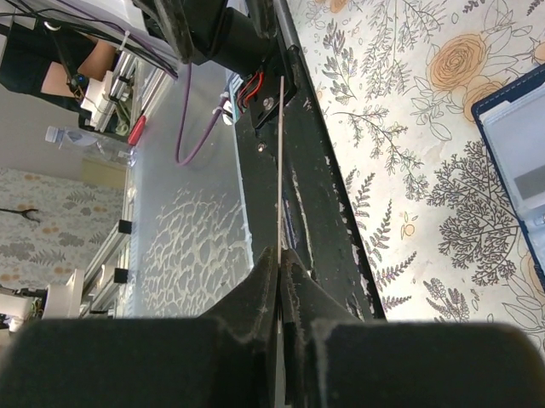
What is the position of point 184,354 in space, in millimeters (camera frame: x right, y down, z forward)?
(-7, 13, 31)

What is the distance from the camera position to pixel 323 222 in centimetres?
30.8

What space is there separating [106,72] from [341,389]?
151.0 centimetres

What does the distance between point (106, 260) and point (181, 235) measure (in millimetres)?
381

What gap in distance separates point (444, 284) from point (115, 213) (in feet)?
7.643

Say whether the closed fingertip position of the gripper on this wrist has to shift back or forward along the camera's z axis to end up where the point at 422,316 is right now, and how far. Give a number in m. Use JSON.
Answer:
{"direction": "forward", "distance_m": 0.070}

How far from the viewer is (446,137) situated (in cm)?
23.5

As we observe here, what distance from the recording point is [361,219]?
0.908 feet

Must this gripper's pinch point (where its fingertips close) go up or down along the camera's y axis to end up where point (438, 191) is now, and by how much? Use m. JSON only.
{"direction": "up", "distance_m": 0.028}

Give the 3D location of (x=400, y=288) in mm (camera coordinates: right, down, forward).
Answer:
(83, 55, 236)

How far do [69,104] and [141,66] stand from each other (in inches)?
16.84

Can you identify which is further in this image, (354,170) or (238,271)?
(238,271)

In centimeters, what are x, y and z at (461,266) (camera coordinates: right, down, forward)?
(10.9, 3.6, 20.8)

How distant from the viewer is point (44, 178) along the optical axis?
7.241ft

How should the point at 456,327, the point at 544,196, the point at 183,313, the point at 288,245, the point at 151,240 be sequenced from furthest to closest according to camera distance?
the point at 151,240, the point at 183,313, the point at 288,245, the point at 544,196, the point at 456,327

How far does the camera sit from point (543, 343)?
168mm

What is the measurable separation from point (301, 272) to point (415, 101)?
20.4 cm

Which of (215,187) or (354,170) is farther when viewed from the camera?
(215,187)

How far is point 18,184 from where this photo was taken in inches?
83.35

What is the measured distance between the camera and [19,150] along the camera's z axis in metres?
2.184

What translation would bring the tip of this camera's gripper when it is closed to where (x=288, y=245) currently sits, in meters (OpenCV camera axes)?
(0.011, 0.017, 0.183)

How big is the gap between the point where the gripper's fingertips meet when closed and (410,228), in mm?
127

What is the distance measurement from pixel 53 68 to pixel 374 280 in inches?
53.55

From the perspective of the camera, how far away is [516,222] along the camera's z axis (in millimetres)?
190

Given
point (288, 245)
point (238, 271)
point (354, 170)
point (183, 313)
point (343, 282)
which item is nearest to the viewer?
point (343, 282)

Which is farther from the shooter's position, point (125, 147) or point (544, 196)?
point (125, 147)

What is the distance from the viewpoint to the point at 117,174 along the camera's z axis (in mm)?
2418
